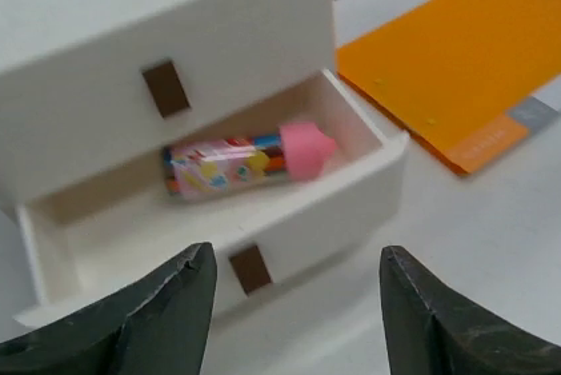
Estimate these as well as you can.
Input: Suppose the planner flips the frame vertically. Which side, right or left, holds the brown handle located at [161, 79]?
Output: left
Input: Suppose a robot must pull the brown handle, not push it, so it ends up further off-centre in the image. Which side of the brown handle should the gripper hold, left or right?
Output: left
